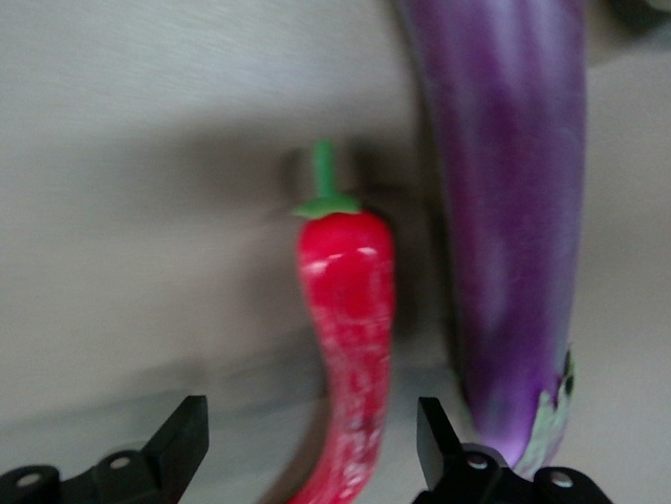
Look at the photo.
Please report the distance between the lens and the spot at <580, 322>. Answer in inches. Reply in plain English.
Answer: The range from the camera to the spot at <580, 322> is 6.5 in.
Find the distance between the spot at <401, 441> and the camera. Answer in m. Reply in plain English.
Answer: The z-distance from the camera to the spot at <401, 441> is 0.176 m.
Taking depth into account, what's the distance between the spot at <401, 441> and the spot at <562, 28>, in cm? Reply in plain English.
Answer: The distance from the spot at <401, 441> to the spot at <562, 28> is 15.9 cm.
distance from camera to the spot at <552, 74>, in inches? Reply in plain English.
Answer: Relative to the camera, the spot at <552, 74> sits at a depth of 3.9 in.
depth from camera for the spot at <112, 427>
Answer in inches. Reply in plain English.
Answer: Measured from the camera, the spot at <112, 427> is 6.0 in away.
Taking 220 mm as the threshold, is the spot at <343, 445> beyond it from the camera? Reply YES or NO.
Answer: NO.
